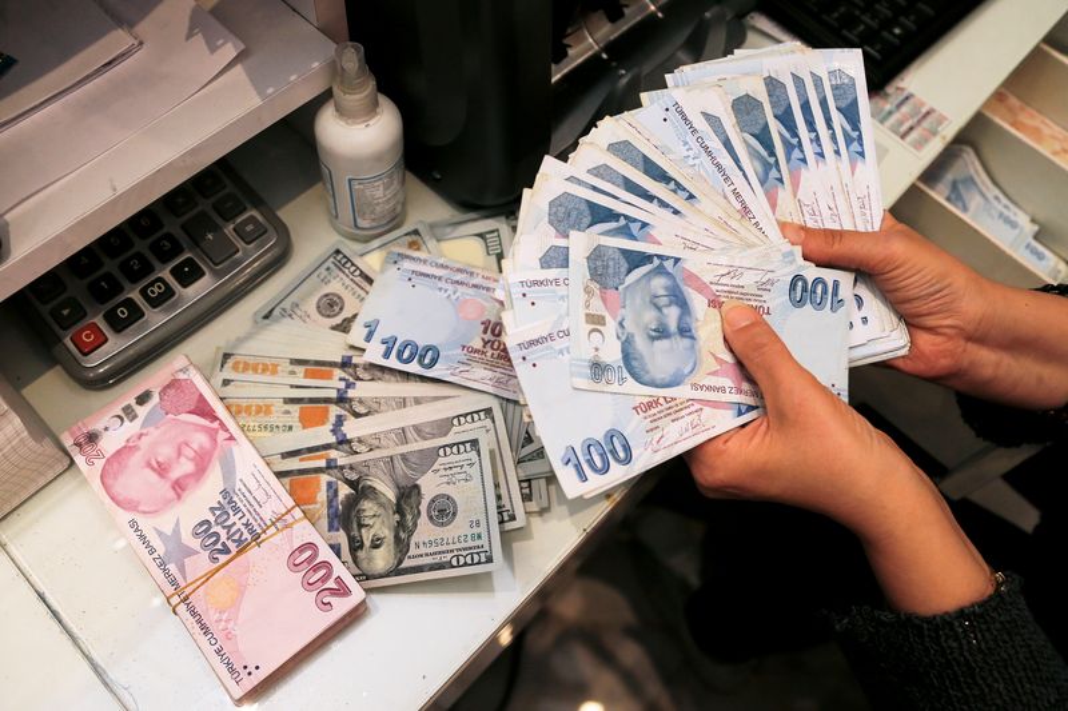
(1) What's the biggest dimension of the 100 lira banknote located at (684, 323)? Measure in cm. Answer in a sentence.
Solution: I'd put the 100 lira banknote located at (684, 323) at 15.7 cm.
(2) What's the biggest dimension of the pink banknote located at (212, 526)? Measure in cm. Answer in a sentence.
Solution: I'd put the pink banknote located at (212, 526) at 16.7 cm.
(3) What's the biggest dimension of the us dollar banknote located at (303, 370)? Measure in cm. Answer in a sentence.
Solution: I'd put the us dollar banknote located at (303, 370) at 13.9 cm.
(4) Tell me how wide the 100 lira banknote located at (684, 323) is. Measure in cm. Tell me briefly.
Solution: 7.9 cm, roughly.
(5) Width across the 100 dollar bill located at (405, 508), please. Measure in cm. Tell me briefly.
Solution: Close to 7.6 cm.
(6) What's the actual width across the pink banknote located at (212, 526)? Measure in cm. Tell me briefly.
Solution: Around 8.5 cm, I'd say.
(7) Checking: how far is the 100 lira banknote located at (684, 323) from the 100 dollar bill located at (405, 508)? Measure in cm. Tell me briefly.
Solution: Somewhere around 18.9 cm.
